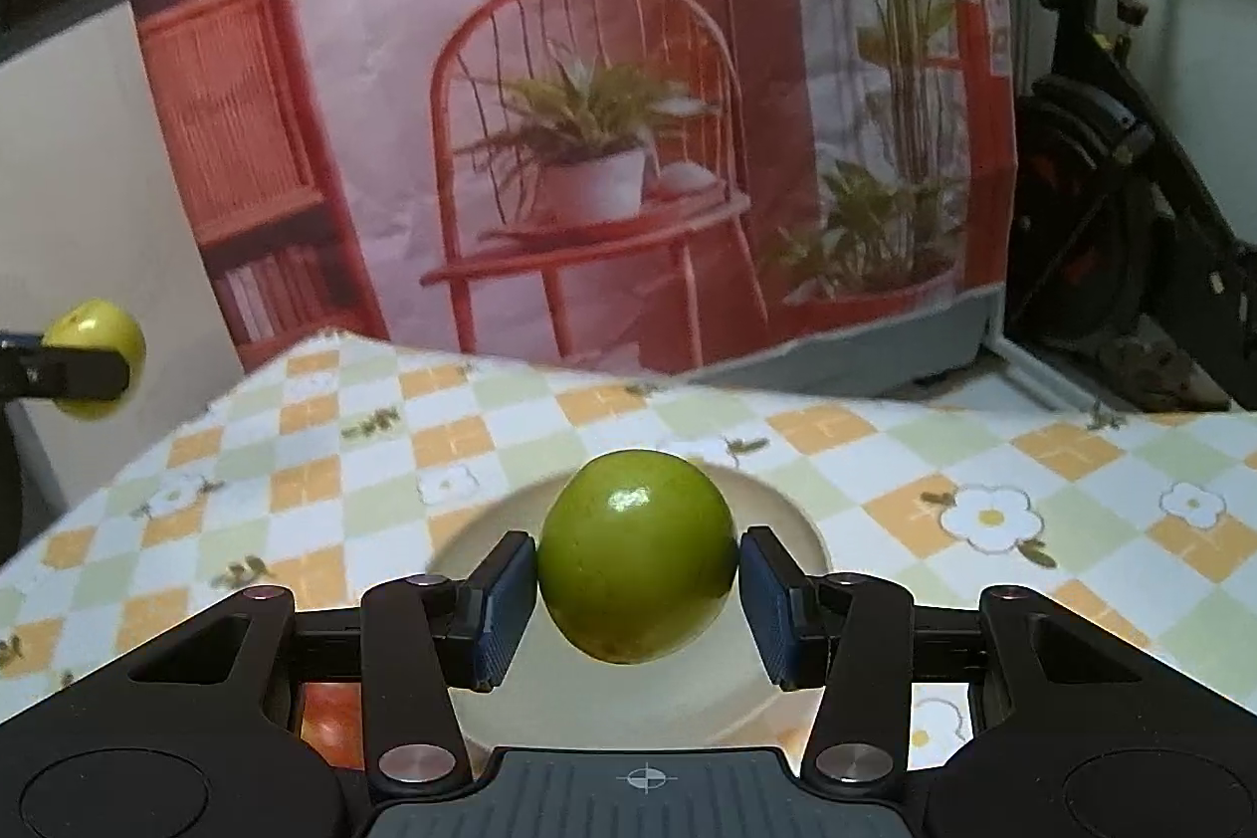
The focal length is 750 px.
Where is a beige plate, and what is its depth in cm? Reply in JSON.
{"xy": [558, 697], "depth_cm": 30.1}
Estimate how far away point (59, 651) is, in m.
0.346
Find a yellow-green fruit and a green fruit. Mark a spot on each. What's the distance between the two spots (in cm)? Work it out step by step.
Yellow-green fruit: pixel (94, 324), depth ≈ 21.9 cm
Green fruit: pixel (635, 544), depth ≈ 13.5 cm
Offset in the image plane ≈ 20.4 cm
Depth offset = 21.9 - 13.5 = 8.4 cm
Total distance = √(offset in the image plane² + depth offset²) = √(20.4² + 8.4²) = 22.1 cm
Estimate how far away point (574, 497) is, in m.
0.146
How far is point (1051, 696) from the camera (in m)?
0.061
